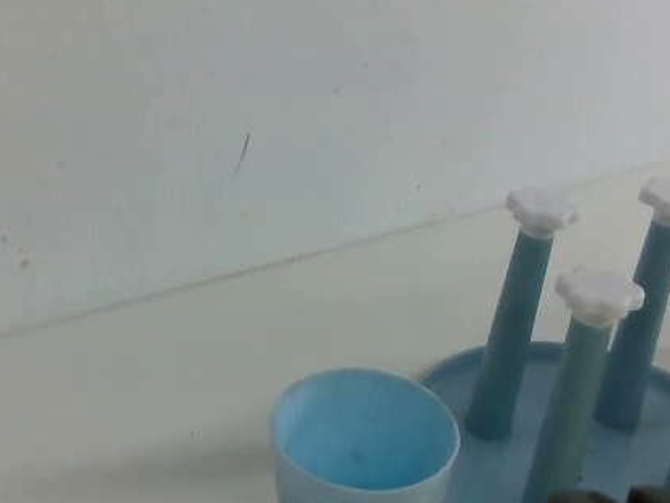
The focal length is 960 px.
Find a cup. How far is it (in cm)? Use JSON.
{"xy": [363, 438], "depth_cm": 45.5}
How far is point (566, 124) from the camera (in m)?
0.747
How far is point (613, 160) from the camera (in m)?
0.795
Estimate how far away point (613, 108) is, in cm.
76.1
